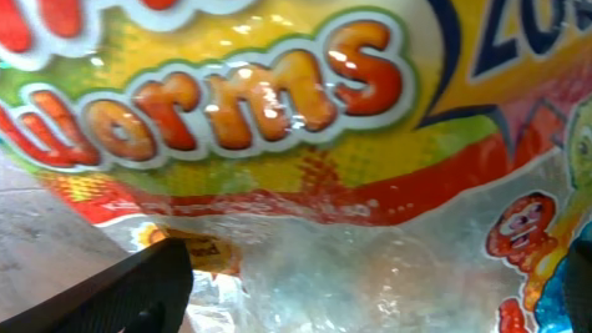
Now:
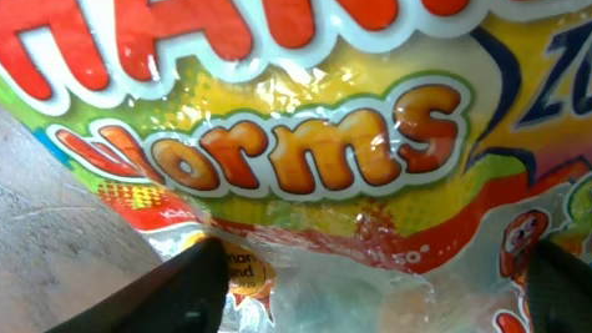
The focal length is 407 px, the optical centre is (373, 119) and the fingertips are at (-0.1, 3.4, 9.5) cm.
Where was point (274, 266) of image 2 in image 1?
[236, 241]
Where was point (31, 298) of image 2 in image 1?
out of view
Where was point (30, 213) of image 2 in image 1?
out of view
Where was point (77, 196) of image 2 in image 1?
[23, 178]
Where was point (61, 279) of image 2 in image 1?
[24, 264]
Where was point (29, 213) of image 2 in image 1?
out of view
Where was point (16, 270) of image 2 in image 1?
out of view
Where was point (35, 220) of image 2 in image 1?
out of view
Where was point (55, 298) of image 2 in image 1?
[21, 283]
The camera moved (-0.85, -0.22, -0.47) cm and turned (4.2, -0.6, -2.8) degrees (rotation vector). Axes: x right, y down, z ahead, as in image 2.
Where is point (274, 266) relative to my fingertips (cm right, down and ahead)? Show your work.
Same point in image 1: (236, 241)
Lens distortion: small
With the camera's turn undone = (236, 241) rotated by (-4.2, 0.6, 2.8) degrees = (231, 267)
Shift in x = 231 − 274 = -43 px
Pixels from centre = 231 − 373 = -142 px
Depth = (focal length × move right − pixels from centre × move ahead) ÷ shift = (407 × (-0.85) − (-142) × (-0.47)) ÷ (-43) = (-345.95 − 66.74) ÷ (-43) = -412.69 ÷ (-43) = 9.6 cm
Right of the camera = (x − centre x) × depth ÷ focal length = (274 − 373) × 9.6 ÷ 407 = -2.3 cm
Down from the camera = (y − centre y) × depth ÷ focal length = (266 − 119) × 9.6 ÷ 407 = 3.5 cm
From the fingertips = (right, down, depth) − fingertips = (-2.3, 3.5, 9.6) − (-0.1, 3.4, 9.5) = (-2.2, 0.1, 0.1) cm
Would closing now pinch that exact spot? maybe
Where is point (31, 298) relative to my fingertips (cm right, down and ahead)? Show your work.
Same point in image 1: out of view, so can't triangulate
Estimated depth ≈ 11.0 cm
Right of the camera ≈ -9.4 cm
Down from the camera ≈ 4.9 cm
From the fingertips = (right, down, depth) − fingertips = (-9.4, 4.9, 11.0) − (-0.1, 3.4, 9.5) = (-9.3, 1.5, 1.5) cm
Would closing now pinch that exact spot? no
